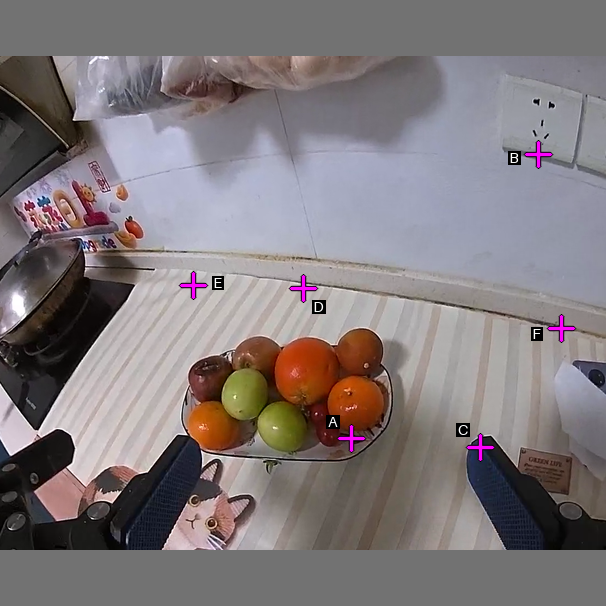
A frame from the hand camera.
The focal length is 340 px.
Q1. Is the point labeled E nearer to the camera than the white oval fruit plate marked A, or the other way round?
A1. the white oval fruit plate marked A

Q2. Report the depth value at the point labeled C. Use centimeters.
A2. 9.2 centimeters

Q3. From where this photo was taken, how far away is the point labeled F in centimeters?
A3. 40.0 centimeters

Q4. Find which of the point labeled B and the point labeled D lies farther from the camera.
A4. the point labeled D

